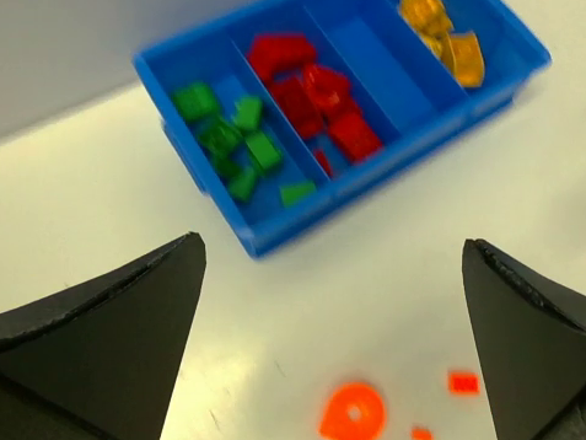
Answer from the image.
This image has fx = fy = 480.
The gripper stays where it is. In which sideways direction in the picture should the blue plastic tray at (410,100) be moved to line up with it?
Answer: left
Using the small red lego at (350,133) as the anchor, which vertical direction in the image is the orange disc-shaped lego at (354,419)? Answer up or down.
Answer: down
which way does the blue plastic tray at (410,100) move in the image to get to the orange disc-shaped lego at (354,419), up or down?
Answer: down
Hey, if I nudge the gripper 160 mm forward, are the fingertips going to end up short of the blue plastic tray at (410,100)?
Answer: yep
